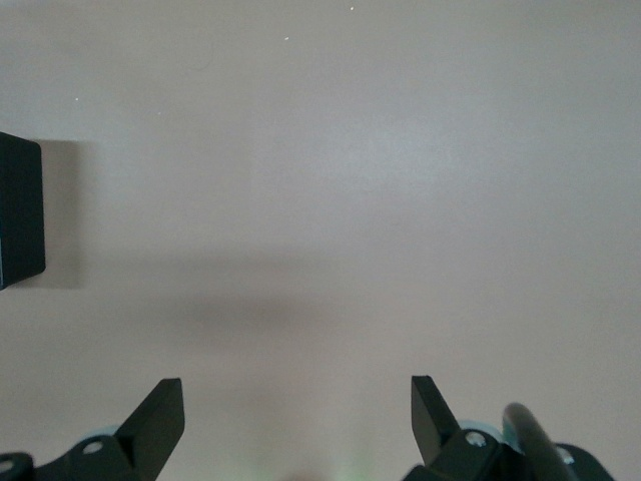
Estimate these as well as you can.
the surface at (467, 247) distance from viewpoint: 65.4 cm.
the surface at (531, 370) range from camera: 67.8 cm.
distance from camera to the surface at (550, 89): 61.8 cm.
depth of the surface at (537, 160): 63.3 cm.
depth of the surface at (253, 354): 68.9 cm.
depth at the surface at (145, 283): 67.8 cm.
